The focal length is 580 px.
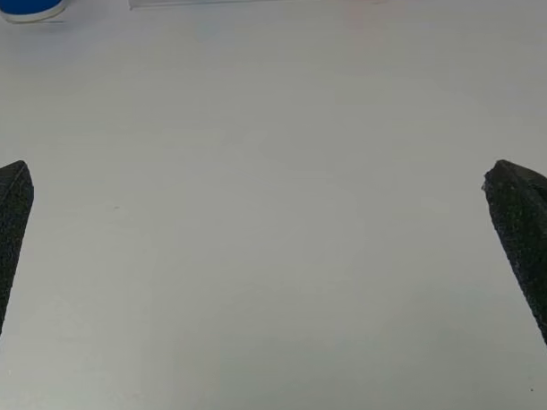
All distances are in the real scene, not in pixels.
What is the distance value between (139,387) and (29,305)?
0.236 feet

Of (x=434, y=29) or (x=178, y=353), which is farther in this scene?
(x=434, y=29)

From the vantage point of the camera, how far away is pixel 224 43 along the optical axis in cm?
46.5

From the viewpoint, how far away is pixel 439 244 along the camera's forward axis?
0.299 m

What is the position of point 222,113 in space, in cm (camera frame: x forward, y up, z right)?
(38.6, 6.2, -3.5)

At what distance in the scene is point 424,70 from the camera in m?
0.431

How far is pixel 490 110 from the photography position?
392mm

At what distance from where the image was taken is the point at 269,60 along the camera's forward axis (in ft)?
1.447

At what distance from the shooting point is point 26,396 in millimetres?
229

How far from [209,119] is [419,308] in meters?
0.187

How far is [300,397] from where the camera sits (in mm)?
233

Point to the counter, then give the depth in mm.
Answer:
(229, 234), 301 mm

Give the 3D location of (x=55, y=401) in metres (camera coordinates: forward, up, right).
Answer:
(0.227, -0.080, -0.088)

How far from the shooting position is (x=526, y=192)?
0.111m

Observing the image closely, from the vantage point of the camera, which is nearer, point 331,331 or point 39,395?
point 39,395

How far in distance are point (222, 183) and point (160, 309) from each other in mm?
94

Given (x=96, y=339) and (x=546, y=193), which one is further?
(x=96, y=339)

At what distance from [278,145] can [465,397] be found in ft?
0.597
